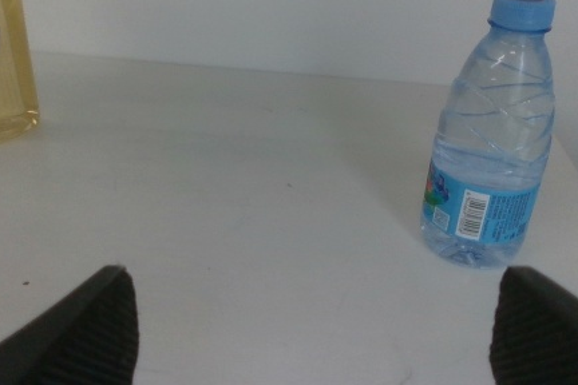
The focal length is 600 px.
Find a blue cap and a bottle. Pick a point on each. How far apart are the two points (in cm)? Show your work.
Blue cap: at (523, 8), depth: about 31.4 cm
Bottle: at (494, 131), depth: about 34.4 cm
Gap across the image: about 6.3 cm
Depth gap = 34.4 - 31.4 = 3.0 cm
Straight-line distance = sqrt(gap across the image^2 + depth gap^2) = sqrt(6.3^2 + 3.0^2) = 7.0 cm
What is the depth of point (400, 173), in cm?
48.6
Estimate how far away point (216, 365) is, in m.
0.306
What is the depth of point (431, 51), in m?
0.640
